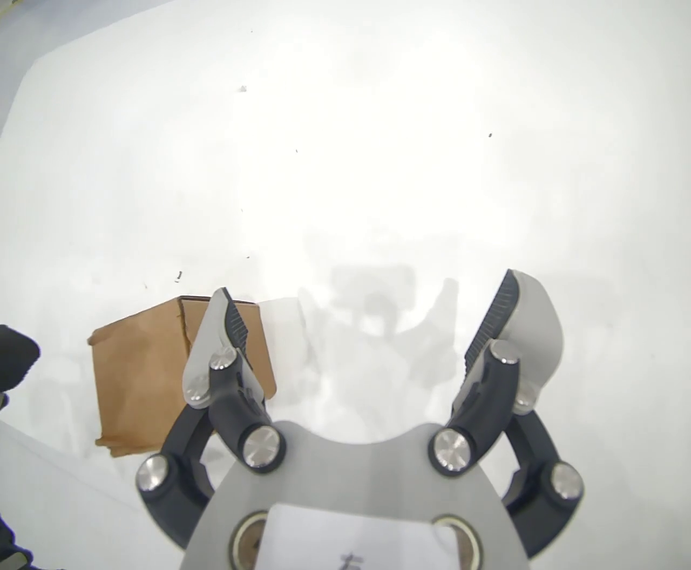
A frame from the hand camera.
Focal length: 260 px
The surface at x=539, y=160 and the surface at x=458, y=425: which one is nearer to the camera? It looks like the surface at x=458, y=425 is nearer.
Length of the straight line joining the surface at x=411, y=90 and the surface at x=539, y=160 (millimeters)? roughly 124 millimetres
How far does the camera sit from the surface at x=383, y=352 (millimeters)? Close to 202 millimetres.
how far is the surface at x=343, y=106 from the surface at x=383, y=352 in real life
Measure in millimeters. Best guess: 225 millimetres.
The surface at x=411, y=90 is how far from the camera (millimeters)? Estimated at 228 millimetres.
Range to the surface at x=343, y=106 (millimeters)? Depth: 239 millimetres.
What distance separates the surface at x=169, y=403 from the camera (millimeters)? That's 141 millimetres.
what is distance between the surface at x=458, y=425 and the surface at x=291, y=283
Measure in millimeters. Looks like 181 millimetres.
